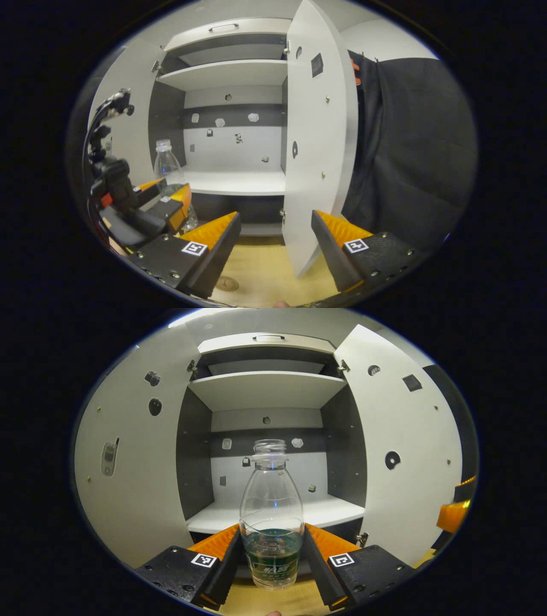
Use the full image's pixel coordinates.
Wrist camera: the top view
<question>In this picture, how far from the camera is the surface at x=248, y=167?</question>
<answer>The depth is 63 centimeters.</answer>
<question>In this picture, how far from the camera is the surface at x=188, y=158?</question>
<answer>The depth is 61 centimeters.</answer>
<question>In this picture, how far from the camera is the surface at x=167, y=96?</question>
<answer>The depth is 40 centimeters.</answer>
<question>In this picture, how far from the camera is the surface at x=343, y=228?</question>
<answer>The depth is 9 centimeters.</answer>
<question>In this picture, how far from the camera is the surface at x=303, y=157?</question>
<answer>The depth is 25 centimeters.</answer>
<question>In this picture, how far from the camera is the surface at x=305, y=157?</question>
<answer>The depth is 24 centimeters.</answer>
